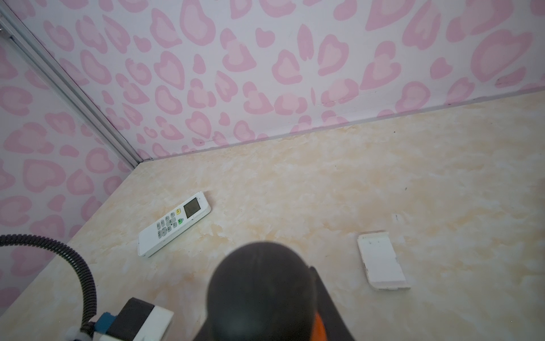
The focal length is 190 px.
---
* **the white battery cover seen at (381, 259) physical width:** 0.04 m
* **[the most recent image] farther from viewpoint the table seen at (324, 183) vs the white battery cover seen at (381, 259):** the table
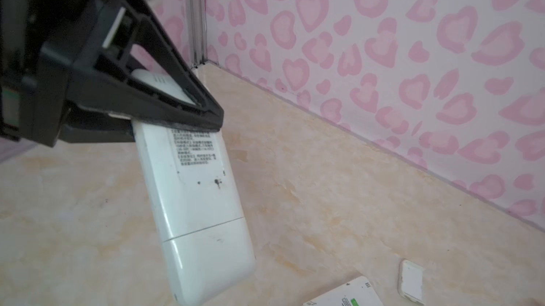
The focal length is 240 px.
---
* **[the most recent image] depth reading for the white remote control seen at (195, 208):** 0.14 m
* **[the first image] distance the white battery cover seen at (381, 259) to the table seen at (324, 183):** 0.13 m
